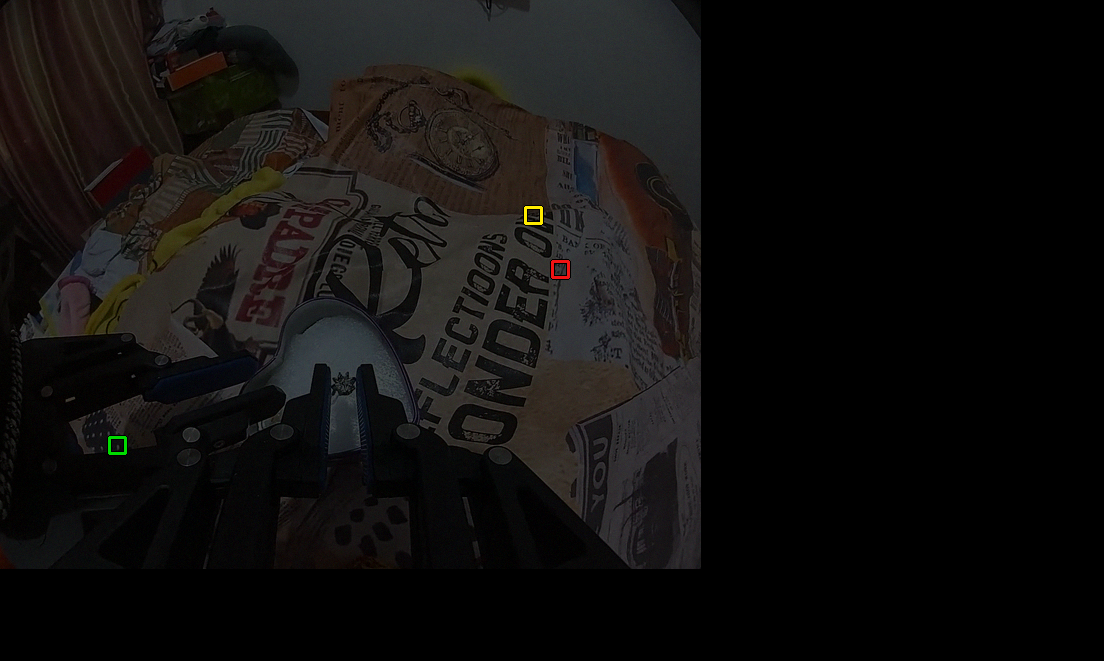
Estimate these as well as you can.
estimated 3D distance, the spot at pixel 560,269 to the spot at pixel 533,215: 75 mm.
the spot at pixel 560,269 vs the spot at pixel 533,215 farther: The spot at pixel 533,215.
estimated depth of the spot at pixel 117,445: 151 mm.
